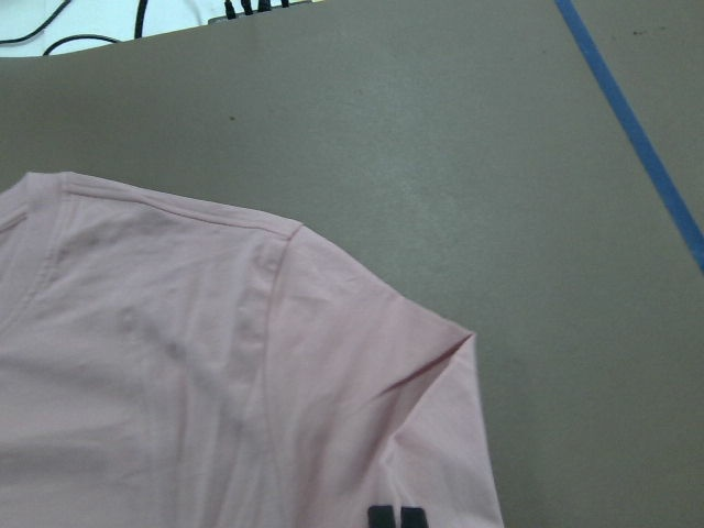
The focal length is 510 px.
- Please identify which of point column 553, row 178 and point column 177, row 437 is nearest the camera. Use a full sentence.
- Of point column 553, row 178 and point column 177, row 437, the one in front from the camera's view is point column 177, row 437.
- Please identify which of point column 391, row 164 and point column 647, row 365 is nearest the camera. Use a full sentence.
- Of point column 391, row 164 and point column 647, row 365, the one in front from the camera's view is point column 647, row 365.
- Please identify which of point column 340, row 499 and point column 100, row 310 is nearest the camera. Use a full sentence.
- Of point column 340, row 499 and point column 100, row 310, the one in front from the camera's view is point column 340, row 499.
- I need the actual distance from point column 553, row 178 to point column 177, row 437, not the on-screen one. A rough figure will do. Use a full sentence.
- distance from point column 553, row 178 to point column 177, row 437 is roughly 9 inches
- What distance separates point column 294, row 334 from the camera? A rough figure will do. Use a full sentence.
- Measured from the camera, point column 294, row 334 is 9 inches away.
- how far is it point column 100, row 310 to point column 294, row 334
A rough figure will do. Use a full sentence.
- Point column 100, row 310 and point column 294, row 334 are 4 inches apart.
